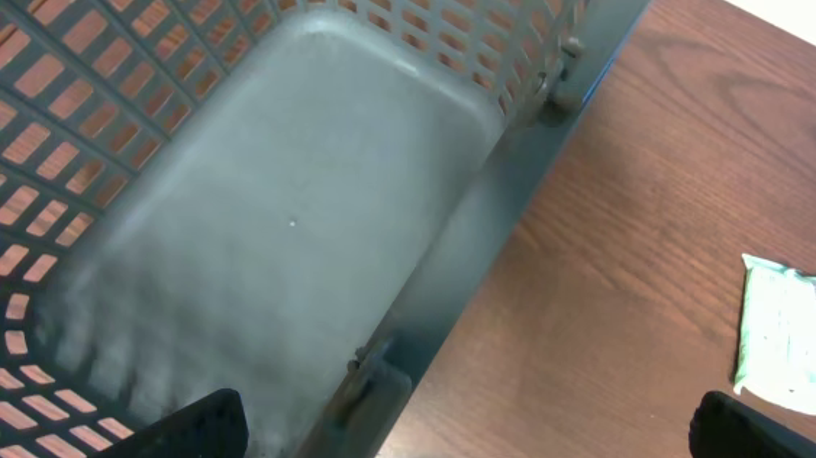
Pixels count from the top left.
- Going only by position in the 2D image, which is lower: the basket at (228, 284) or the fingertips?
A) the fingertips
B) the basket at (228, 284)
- A
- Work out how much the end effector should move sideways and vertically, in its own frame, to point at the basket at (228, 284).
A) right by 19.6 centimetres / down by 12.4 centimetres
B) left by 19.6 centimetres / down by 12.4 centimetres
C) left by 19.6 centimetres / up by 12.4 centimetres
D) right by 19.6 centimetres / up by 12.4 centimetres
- B
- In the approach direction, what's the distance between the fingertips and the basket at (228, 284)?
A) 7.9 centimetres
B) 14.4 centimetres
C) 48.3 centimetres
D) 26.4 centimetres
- D
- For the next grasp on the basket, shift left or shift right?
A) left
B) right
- A
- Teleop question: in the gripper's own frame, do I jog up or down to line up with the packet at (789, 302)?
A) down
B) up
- A
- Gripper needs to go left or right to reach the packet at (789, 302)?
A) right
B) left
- A
